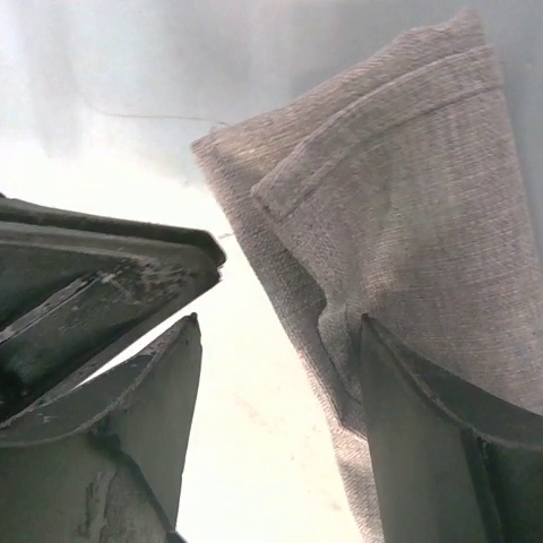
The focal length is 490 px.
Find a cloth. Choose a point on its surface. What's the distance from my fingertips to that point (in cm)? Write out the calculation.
Where the fingertips would meet: pixel (278, 327), depth ~ 14.9 cm
Cloth: pixel (368, 180), depth ~ 13.7 cm
Ahead = object depth - fingertip depth = 13.7 - 14.9 = -1.2 cm
Right of the fingertips ~ 2.5 cm
Down from the fingertips ~ -4.2 cm
Total distance = sqrt(ahead**2 + right**2 + down**2) = sqrt((-1.2)**2 + 2.5**2 + (-4.2)**2) = 5.0 cm
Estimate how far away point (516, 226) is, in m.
0.13
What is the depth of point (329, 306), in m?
0.15
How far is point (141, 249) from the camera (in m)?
0.14
